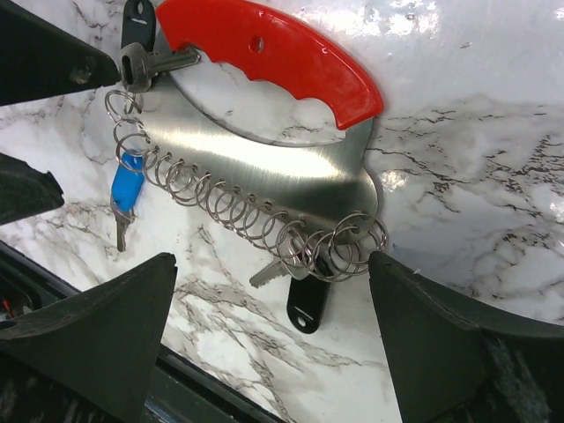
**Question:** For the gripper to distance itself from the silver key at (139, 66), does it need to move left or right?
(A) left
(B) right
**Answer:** B

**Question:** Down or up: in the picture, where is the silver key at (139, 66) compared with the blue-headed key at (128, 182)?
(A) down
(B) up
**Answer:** B

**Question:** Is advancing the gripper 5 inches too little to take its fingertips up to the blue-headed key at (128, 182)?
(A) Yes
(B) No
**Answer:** B

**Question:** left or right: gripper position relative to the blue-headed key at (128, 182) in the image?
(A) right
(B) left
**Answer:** A

